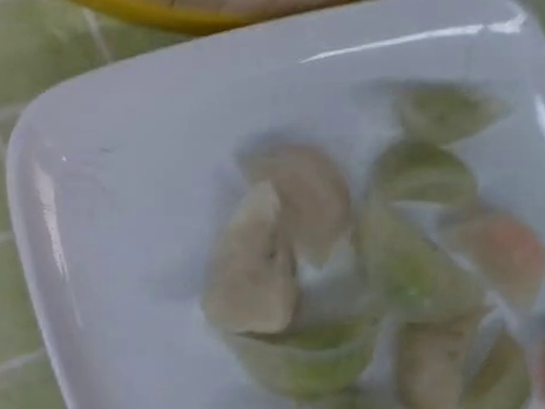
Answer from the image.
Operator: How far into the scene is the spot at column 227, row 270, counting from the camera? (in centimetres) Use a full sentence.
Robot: The distance between the lens and the spot at column 227, row 270 is 37.0 cm.
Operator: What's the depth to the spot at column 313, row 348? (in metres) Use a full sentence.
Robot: The z-distance from the camera to the spot at column 313, row 348 is 0.369 m.
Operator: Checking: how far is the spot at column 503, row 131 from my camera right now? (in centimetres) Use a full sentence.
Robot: Looking through the camera, the spot at column 503, row 131 is about 43.7 cm away.
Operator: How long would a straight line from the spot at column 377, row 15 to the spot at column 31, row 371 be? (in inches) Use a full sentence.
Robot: From the spot at column 377, row 15 to the spot at column 31, row 371 it is 7.3 in.
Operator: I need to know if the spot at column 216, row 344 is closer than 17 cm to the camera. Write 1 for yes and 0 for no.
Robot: 0
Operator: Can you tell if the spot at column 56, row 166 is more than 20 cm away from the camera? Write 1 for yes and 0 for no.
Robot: 1
